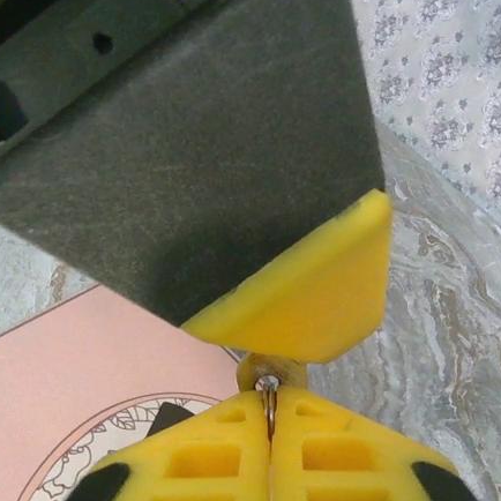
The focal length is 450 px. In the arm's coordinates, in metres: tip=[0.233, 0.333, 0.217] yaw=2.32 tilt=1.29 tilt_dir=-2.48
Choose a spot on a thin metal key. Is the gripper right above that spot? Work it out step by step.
Thin metal key: pixel (268, 399)
Going straight down, the gripper lands at: (271, 414)
Offset right in the image ≈ -0.003 m
Offset up in the image ≈ -0.002 m
Image right, in the arm's axes = (cos(yaw), sin(yaw)) = (cos(2.32), sin(2.32)) = (-0.681, 0.732)
Image up, in the arm's axes = (-sin(yaw), cos(yaw)) = (-0.732, -0.681)
Move = offset right × image right + offset up × image up = -0.003 × (-0.681, 0.732) + (-0.002) × (-0.732, -0.681) = (0.004, -0.001) m
New position = tip + move = (0.233, 0.333) + (0.004, -0.001) = (0.237, 0.332) m
Distance to move = √(0.004² + (-0.001)²) = 0.004 m
Lined up (within 0.02 m)? 0.004 < 0.02, so yes
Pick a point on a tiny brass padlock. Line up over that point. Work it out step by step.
Tiny brass padlock: pixel (271, 369)
Going straight down, the gripper lands at: (271, 414)
Offset right in the image ≈ -0.002 m
Offset up in the image ≈ 0.006 m
Image right, in the arm's axes = (cos(yaw), sin(yaw)) = (cos(2.32), sin(2.32)) = (-0.681, 0.732)
Image up, in the arm's axes = (-sin(yaw), cos(yaw)) = (-0.732, -0.681)
Move = offset right × image right + offset up × image up = -0.002 × (-0.681, 0.732) + 0.006 × (-0.732, -0.681) = (-0.003, -0.006) m
New position = tip + move = (0.233, 0.333) + (-0.003, -0.006) = (0.230, 0.327) m
Distance to move = √((-0.003)² + (-0.006)²) = 0.007 m
Already lined up (within 0.02 m)? 0.007 < 0.02, so yes
